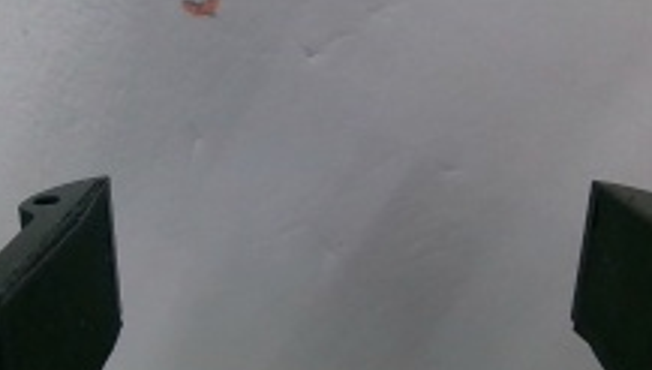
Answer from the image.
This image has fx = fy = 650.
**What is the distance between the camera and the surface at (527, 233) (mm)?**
159 mm

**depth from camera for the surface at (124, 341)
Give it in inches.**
7.0 in

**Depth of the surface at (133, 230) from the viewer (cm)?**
16.9 cm

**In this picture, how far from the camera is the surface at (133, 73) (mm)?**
160 mm

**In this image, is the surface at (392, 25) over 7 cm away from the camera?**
yep

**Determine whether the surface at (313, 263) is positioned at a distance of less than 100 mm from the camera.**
nope

